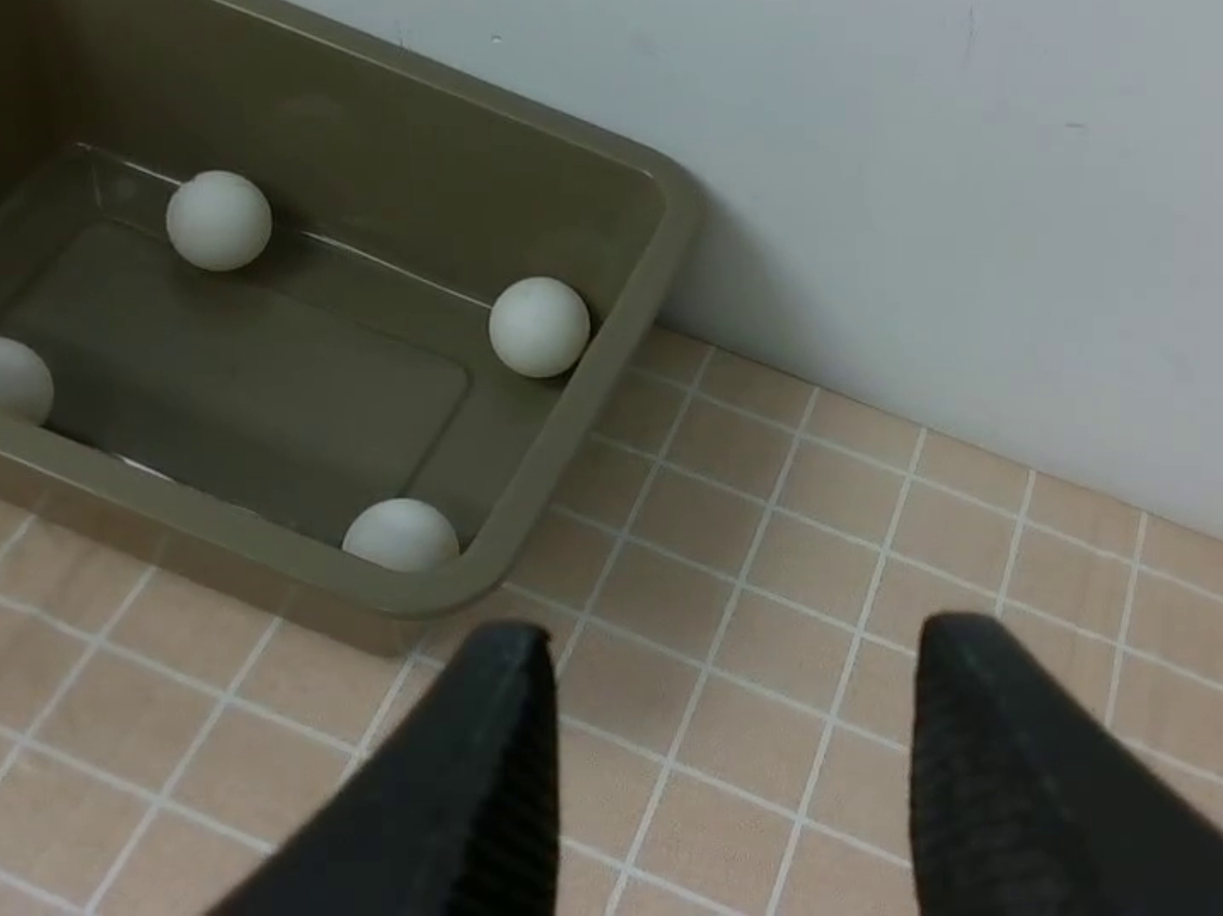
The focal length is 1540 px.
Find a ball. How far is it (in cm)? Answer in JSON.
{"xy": [219, 219], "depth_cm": 61.4}
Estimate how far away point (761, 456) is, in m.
0.632
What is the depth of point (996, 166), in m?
0.562
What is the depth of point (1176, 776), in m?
0.569
